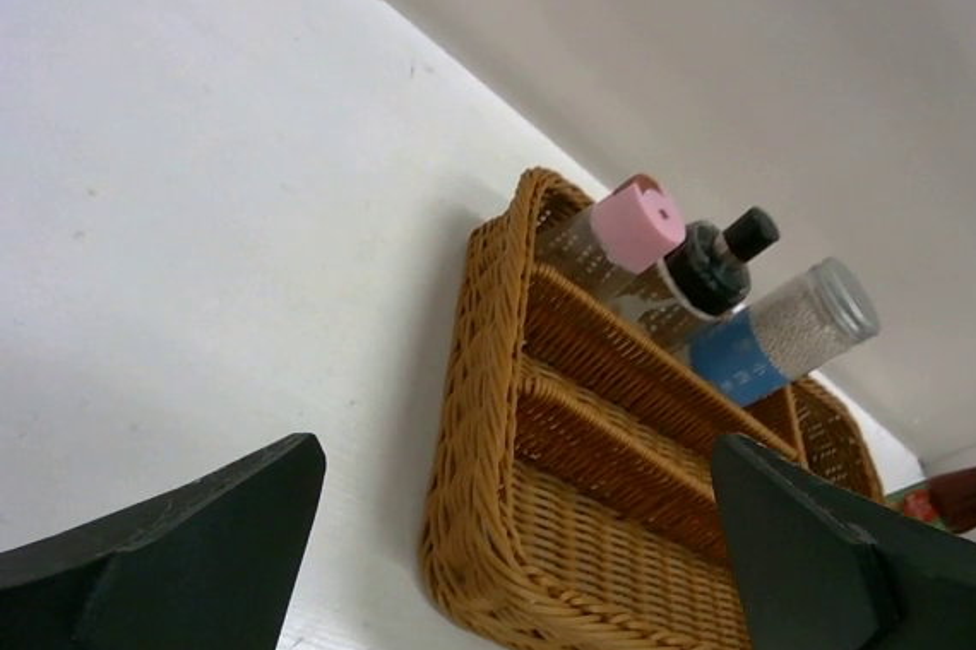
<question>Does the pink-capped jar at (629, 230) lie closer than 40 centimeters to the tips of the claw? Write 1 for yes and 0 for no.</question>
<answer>1</answer>
